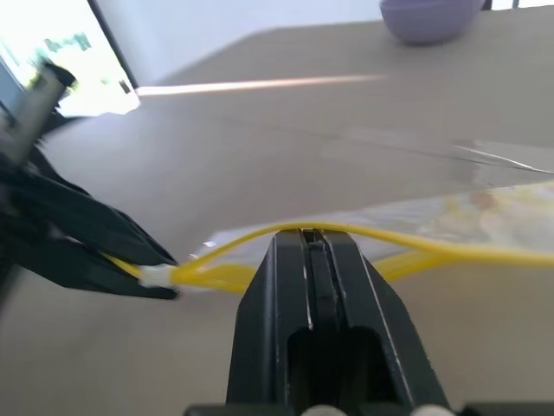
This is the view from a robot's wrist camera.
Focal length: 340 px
I'm trying to tell which is farther from the camera, pixel (325, 305) or pixel (469, 31). Tell me briefly. -> Pixel (469, 31) is deeper.
Is the camera closer to pixel (260, 282) than to pixel (112, 175)? Return a boolean. -> True
How far does pixel (355, 396) lie from the point of view of this shot? Roughly is fine. Tell me briefly. -> Around 62 millimetres.
Distance, pixel (336, 234) to pixel (325, 305)? Roughly is fine. Tell me briefly. -> Estimated: 23 millimetres.
So how far away from us is pixel (336, 234) in this picture? Roughly is fine. Tell me briefly. -> About 83 millimetres.
Pixel (112, 175) is how far from pixel (260, 282)? Roughly is fine. Tell me briefly. -> It comes to 384 millimetres.
Estimate how far from the lens pixel (512, 149) is. Roughly is fine. Tell me briefly. -> It's about 247 millimetres away.
